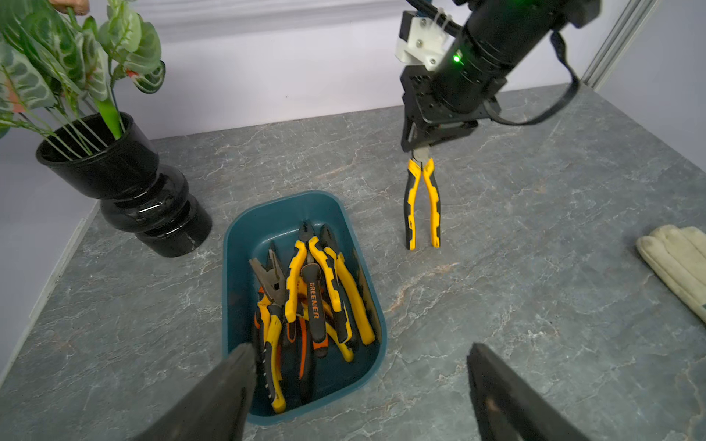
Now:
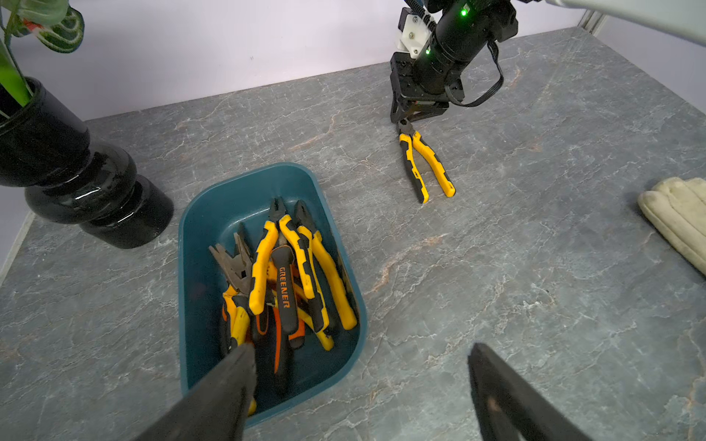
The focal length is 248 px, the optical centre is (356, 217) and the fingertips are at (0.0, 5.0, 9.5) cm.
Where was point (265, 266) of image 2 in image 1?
[296, 281]
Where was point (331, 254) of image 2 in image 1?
[352, 274]
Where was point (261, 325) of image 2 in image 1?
[291, 334]
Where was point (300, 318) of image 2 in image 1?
[326, 329]
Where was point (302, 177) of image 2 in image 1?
[330, 203]
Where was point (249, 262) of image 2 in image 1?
[282, 276]
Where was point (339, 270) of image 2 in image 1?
[360, 289]
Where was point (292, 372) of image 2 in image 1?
[315, 379]
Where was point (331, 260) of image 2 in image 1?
[353, 279]
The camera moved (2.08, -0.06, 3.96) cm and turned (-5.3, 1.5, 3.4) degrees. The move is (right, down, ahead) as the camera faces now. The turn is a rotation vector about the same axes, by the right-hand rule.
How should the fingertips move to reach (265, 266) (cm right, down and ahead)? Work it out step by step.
Same point in image 1: (296, 281)
Lens distortion: small
Without the rotation = (296, 281) rotated by (5.3, -1.5, -3.4) degrees = (294, 261)
Shift in x = 294 - 265 = 29 px
Pixels from centre = 294 - 356 = -62 px
Depth = (focal length * move right - pixels from centre * move ahead) / shift = (248 * 2.08 - (-62) * 3.96) / 29 = (515.84 - (-245.52)) / 29 = 761.36 / 29 = 26.3 cm
Right of the camera ~ -9.6 cm
Down from the camera ~ 5.0 cm
Offset = (right, down, depth) - fingertips = (-9.6, 5.0, 26.3) - (0.0, 5.0, 9.5) = (-9.6, 0.0, 16.8) cm
Between the fingers? no
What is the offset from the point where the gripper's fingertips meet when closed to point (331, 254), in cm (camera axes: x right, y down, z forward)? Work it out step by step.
Same point in image 1: (352, 274)
Lens distortion: small
Without the rotation = (352, 274) rotated by (5.3, -1.5, -3.4) degrees = (348, 251)
Shift in x = 348 - 331 = 17 px
Pixels from centre = 348 - 356 = -8 px
Depth = (focal length * move right - pixels from centre * move ahead) / shift = (248 * 2.08 - (-8) * 3.96) / 17 = (515.84 - (-31.68)) / 17 = 547.52 / 17 = 32.2 cm
Right of the camera ~ -3.2 cm
Down from the camera ~ 4.5 cm
Offset = (right, down, depth) - fingertips = (-3.2, 4.5, 32.2) - (0.0, 5.0, 9.5) = (-3.2, -0.5, 22.7) cm
Between the fingers? no
